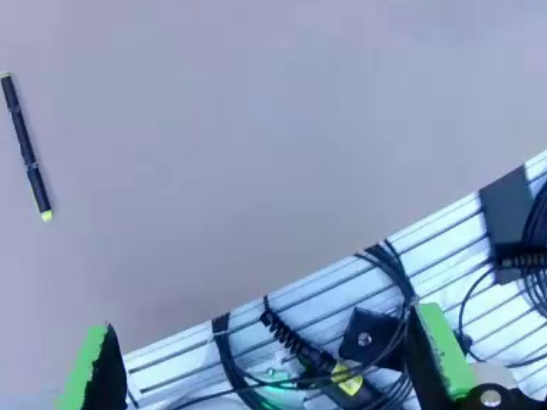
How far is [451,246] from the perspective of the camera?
22.48 inches

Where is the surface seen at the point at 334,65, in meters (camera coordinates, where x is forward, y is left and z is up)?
(0.399, -0.049, 0.109)

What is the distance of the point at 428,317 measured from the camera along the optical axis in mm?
128

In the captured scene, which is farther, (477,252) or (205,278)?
(477,252)

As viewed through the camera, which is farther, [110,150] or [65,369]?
[65,369]

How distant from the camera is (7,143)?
1.358 feet

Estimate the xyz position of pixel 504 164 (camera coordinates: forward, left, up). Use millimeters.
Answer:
(410, -195, 31)

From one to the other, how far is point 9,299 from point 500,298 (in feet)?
1.758

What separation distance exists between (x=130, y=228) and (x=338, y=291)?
0.260 metres

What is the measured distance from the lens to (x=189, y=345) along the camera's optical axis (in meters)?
0.587

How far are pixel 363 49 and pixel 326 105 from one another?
0.178 ft

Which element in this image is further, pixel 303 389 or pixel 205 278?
pixel 303 389

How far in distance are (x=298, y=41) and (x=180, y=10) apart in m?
0.098

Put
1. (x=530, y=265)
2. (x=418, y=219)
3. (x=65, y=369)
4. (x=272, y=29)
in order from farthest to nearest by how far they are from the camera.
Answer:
(x=530, y=265) → (x=65, y=369) → (x=418, y=219) → (x=272, y=29)

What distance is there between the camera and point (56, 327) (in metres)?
0.442

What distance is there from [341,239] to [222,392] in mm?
278

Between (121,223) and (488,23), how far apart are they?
1.148ft

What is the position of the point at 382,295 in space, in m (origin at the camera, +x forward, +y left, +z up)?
(0.578, -0.124, -0.103)

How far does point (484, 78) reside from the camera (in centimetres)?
39.8

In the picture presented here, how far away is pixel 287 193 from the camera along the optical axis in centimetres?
41.7

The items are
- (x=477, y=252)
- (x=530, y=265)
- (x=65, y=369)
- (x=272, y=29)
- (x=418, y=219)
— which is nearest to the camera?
(x=272, y=29)

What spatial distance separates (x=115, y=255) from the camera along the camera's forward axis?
16.88 inches

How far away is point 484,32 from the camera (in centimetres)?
39.1
